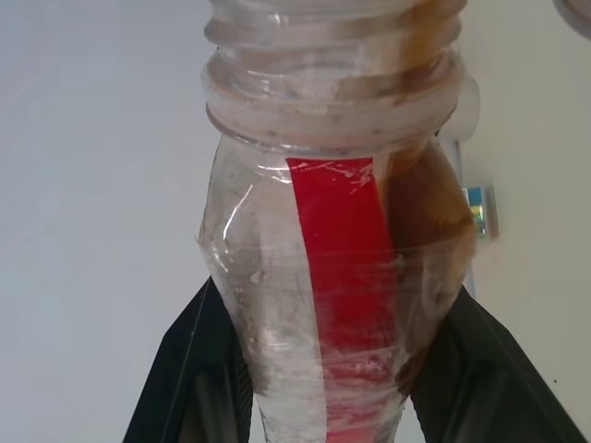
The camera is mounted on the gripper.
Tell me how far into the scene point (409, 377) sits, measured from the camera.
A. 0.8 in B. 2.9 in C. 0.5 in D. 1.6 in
B
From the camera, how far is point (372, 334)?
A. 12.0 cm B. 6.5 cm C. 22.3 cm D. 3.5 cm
B
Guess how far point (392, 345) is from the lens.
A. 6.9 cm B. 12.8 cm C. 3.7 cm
A
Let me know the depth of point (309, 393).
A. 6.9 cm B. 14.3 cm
A
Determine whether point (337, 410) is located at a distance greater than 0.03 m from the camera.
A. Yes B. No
A
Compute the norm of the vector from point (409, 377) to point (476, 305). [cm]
2.0 cm
